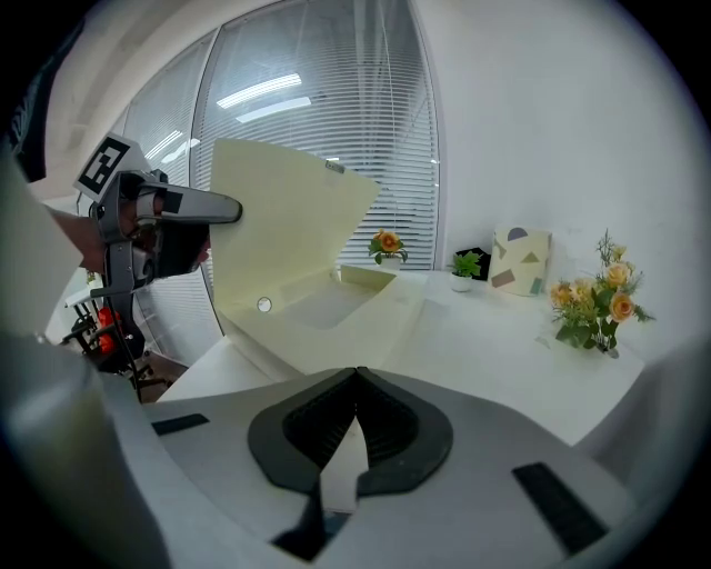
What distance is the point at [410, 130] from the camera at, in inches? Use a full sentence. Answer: The depth of the point at [410, 130] is 18.9 inches.
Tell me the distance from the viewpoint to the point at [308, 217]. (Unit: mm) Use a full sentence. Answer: Looking through the camera, the point at [308, 217] is about 248 millimeters away.
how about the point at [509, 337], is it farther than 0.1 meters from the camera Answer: Yep
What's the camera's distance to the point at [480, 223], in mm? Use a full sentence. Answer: Measured from the camera, the point at [480, 223] is 525 millimeters away.
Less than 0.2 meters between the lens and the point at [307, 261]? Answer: Nope
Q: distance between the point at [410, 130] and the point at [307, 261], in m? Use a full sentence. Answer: Going straight from the point at [410, 130] to the point at [307, 261] covers 0.626 meters.
